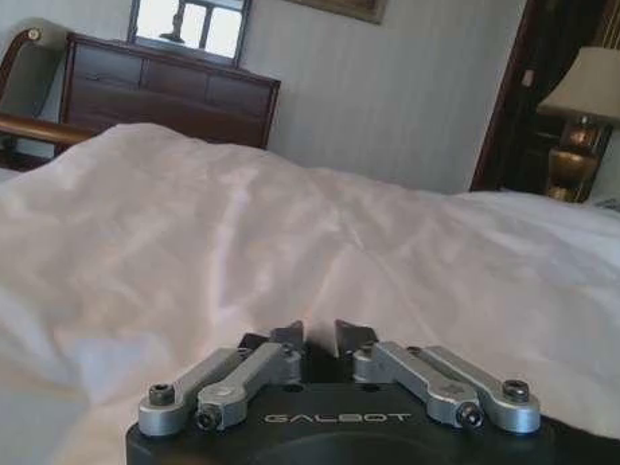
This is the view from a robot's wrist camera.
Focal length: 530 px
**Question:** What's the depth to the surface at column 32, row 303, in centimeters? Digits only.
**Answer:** 35.2

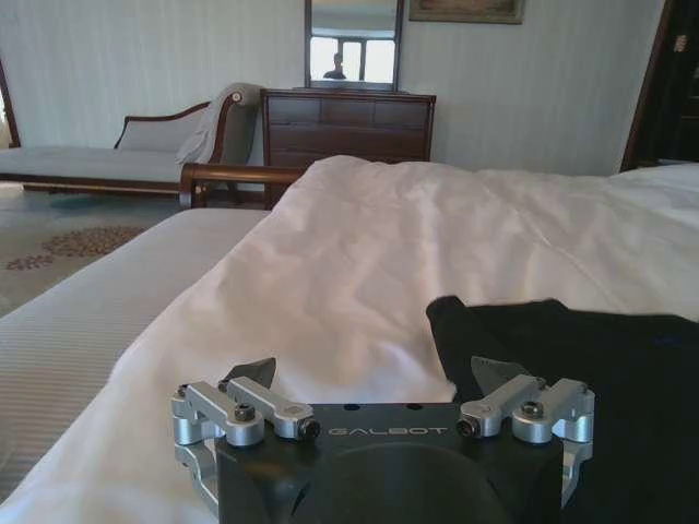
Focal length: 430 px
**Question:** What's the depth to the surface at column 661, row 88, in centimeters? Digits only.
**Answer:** 305.2

